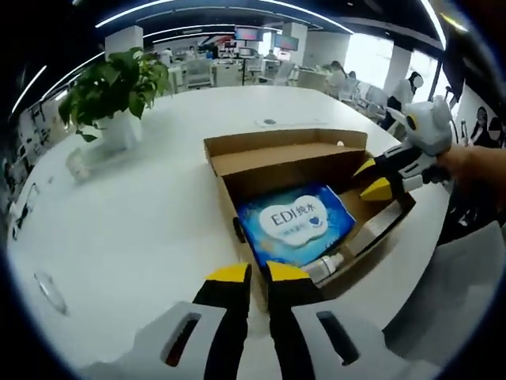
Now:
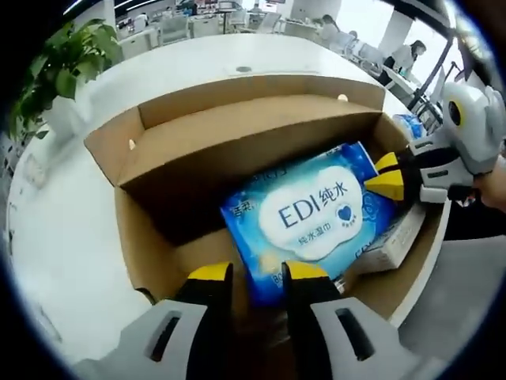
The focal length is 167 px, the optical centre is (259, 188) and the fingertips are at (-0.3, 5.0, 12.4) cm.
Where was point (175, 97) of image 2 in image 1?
[228, 139]
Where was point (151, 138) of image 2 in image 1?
[215, 161]
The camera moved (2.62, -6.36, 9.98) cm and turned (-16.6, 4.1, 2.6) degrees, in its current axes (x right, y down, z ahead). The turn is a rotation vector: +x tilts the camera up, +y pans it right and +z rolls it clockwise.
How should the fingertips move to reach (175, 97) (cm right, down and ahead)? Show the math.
In image 1: (228, 139)
Lens distortion: too large to triangulate
Depth by eye ≈ 18.2 cm
Right of the camera ≈ -11.3 cm
Down from the camera ≈ -12.3 cm
Offset = (right, down, depth) - fingertips = (-11.3, -12.3, 18.2) - (-0.3, 5.0, 12.4) = (-11.0, -17.3, 5.8) cm
Between the fingers? no
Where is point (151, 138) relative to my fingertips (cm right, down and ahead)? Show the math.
In image 1: (215, 161)
Lens distortion: too large to triangulate
Depth by eye ≈ 14.0 cm
Right of the camera ≈ -11.1 cm
Down from the camera ≈ -5.2 cm
Offset = (right, down, depth) - fingertips = (-11.1, -5.2, 14.0) - (-0.3, 5.0, 12.4) = (-10.8, -10.2, 1.6) cm
Between the fingers? no
